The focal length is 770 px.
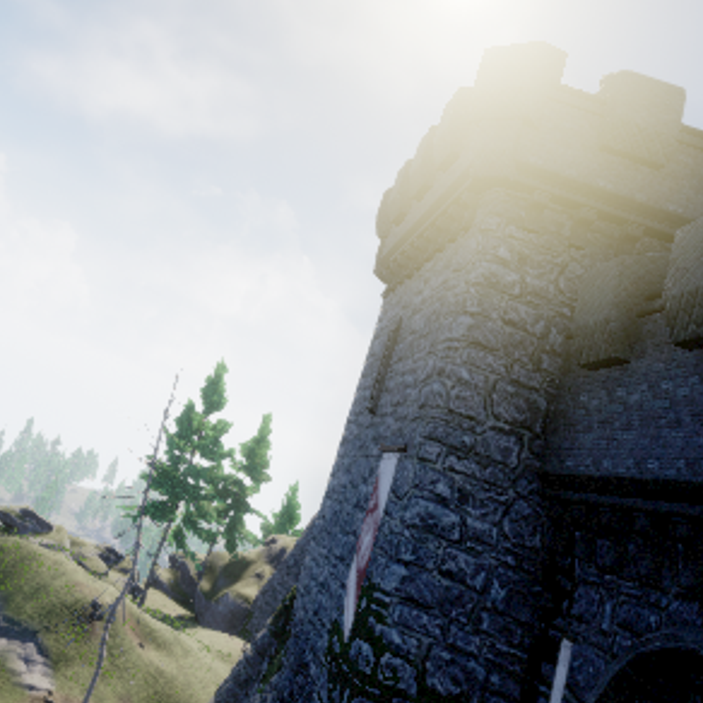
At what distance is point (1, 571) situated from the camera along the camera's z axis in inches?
1034

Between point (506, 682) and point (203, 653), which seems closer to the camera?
point (506, 682)

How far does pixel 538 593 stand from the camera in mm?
16276

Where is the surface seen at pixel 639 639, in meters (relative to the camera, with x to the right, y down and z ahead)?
(3.86, 3.82, 13.00)

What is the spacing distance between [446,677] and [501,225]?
28.3ft

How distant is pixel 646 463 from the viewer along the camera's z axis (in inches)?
512

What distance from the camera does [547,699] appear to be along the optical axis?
49.2 feet

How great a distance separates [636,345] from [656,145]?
5268mm

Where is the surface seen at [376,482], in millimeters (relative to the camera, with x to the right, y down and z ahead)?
(362, 2696, 18587)

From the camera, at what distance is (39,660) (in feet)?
74.8

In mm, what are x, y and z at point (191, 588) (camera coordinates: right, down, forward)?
(-10488, 14217, 51234)

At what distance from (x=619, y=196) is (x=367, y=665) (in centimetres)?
1046

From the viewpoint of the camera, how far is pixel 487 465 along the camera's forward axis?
16383 millimetres

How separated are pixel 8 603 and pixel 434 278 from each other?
1675cm

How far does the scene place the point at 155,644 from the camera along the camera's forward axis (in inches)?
1095

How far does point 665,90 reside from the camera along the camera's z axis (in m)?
17.1

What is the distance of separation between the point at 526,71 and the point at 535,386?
6605mm

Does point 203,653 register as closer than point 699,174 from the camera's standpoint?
No

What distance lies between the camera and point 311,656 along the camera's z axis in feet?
64.9

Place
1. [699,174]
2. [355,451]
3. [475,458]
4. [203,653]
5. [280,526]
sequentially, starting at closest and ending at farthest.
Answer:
[475,458]
[699,174]
[355,451]
[203,653]
[280,526]

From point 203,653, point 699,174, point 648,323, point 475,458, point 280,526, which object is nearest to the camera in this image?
point 648,323

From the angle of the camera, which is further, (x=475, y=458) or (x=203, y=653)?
(x=203, y=653)

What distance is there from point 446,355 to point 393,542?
377 cm
